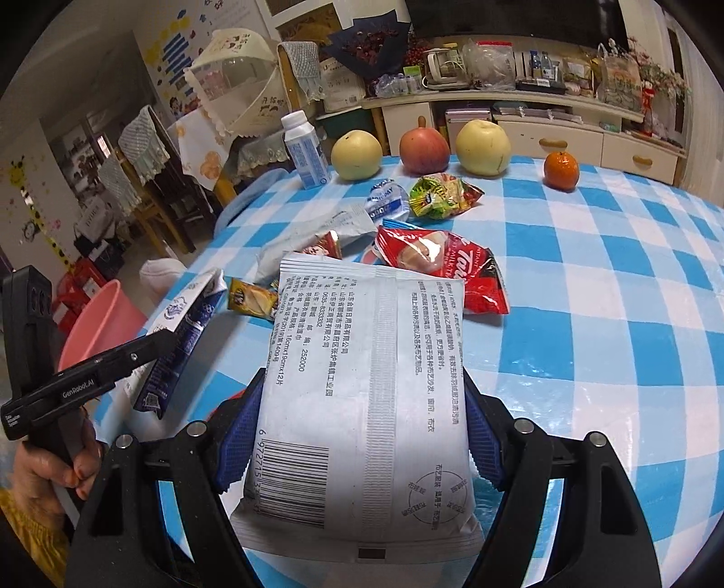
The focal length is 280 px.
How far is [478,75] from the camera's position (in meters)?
0.860

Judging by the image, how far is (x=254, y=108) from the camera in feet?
3.318

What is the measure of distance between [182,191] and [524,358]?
1.674 metres

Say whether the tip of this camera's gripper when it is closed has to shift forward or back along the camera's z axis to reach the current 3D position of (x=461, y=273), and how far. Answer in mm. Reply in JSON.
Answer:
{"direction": "forward", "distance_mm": 70}

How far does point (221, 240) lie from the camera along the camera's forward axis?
411 mm

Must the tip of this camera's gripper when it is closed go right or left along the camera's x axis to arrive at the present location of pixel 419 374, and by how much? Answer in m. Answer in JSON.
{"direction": "right", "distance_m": 0.019}

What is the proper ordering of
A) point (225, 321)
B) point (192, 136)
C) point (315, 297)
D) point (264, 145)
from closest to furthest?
point (315, 297), point (225, 321), point (192, 136), point (264, 145)

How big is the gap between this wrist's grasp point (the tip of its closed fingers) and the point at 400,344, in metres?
0.033

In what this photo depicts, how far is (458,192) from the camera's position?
0.279 meters

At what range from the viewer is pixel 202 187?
1.226 m

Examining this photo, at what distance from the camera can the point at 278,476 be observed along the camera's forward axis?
0.078 meters

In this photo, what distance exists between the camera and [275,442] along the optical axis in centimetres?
8.4

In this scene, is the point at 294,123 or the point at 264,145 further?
the point at 264,145

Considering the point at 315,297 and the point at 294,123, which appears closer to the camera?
the point at 315,297

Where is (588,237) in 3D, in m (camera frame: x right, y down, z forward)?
(0.229, -0.064, 0.211)

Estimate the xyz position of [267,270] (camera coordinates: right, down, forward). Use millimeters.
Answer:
(-98, -30, 269)

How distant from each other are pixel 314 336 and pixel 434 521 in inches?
3.32

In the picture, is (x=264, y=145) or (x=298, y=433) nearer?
(x=298, y=433)

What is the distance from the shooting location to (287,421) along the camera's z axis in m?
0.089

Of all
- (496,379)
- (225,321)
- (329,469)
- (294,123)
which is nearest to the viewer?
(329,469)

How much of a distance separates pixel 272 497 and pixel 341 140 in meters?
0.441

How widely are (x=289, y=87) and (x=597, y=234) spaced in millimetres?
1396

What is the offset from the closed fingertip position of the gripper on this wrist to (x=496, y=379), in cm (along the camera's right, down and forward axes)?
(8.3, 1.5, 3.0)

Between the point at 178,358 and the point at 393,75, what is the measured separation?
145.7cm

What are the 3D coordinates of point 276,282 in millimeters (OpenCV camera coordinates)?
(-88, -17, 271)

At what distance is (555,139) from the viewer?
0.902m

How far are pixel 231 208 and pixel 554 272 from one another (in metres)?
0.528
